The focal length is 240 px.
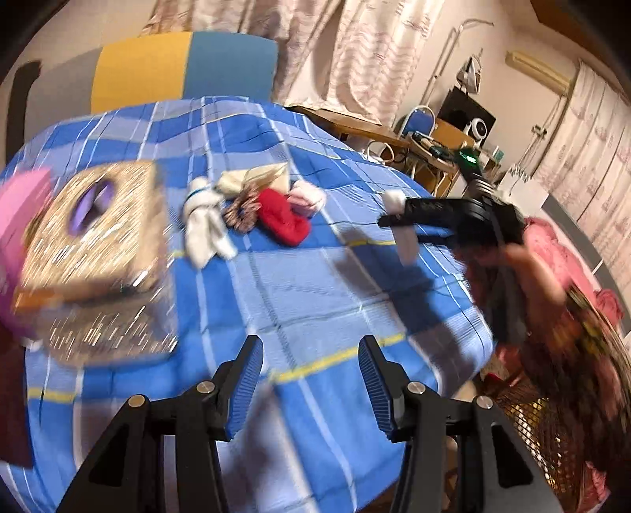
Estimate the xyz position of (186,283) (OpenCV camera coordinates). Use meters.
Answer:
(-0.122, 0.008, 0.219)

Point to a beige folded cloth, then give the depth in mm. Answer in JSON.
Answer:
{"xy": [256, 178], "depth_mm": 308}

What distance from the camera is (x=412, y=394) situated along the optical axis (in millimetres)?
71

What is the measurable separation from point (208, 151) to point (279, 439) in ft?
1.686

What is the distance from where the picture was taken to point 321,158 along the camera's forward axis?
50.8cm

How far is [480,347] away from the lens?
0.277 meters

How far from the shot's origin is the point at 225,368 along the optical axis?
0.290 ft

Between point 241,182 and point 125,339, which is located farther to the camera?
point 241,182

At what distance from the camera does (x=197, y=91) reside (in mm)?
645

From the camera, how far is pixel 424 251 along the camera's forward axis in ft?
1.287

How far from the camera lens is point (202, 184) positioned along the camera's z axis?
0.265 meters

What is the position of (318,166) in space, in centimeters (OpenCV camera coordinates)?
(1.9, -22.5, 46.2)

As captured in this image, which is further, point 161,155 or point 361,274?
point 161,155

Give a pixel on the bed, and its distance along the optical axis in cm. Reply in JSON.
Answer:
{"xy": [300, 300], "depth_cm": 25.0}

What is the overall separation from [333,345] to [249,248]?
15.0cm

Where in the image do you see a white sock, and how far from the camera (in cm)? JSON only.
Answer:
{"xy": [205, 225], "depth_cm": 24.7}

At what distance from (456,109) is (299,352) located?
2.531 meters

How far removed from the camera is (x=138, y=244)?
11.6 centimetres

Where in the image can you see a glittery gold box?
(95, 253)

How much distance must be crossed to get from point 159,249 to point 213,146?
1.525ft

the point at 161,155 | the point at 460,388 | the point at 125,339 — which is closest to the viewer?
the point at 125,339

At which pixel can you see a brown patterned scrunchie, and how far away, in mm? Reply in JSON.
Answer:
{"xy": [241, 211], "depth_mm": 290}
